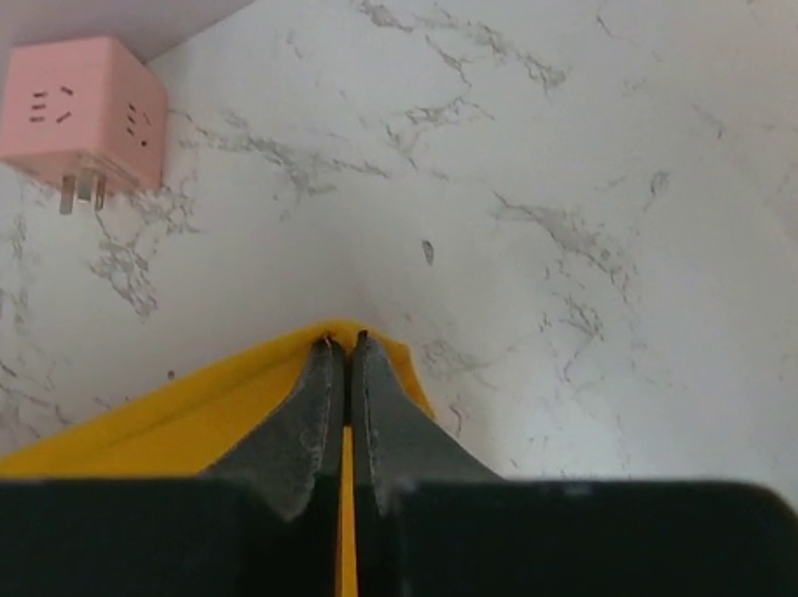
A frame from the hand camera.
Q1. Hey, how wide's the pink plug cube?
A1. roughly 8.0 centimeters

